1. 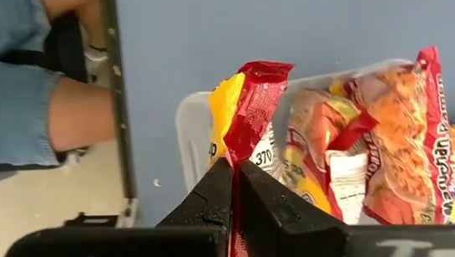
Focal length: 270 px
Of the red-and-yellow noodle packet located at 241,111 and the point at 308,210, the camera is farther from the red-and-yellow noodle packet located at 241,111.
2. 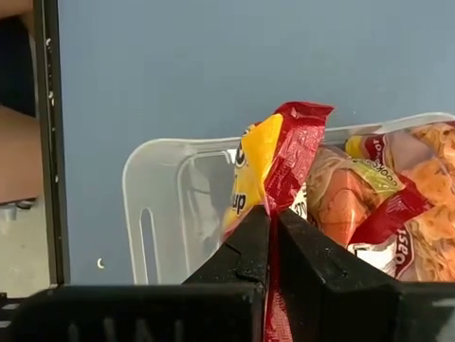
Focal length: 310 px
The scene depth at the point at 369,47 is 23.9 centimetres.
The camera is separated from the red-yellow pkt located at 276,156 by 10.6 centimetres.
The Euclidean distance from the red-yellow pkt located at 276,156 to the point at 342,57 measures 17.8 centimetres.
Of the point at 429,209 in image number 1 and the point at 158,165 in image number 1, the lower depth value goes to the point at 429,209 in image number 1.
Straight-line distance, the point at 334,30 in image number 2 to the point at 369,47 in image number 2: 3.1 centimetres.
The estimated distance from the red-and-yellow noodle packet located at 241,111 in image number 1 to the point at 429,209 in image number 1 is 16.9 centimetres.
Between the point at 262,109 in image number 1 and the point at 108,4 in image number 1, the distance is 29.0 centimetres.
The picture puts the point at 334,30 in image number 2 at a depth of 24.1 centimetres.
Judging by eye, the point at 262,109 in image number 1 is 11.2 centimetres from the camera.
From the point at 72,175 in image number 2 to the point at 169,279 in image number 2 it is 12.1 centimetres.
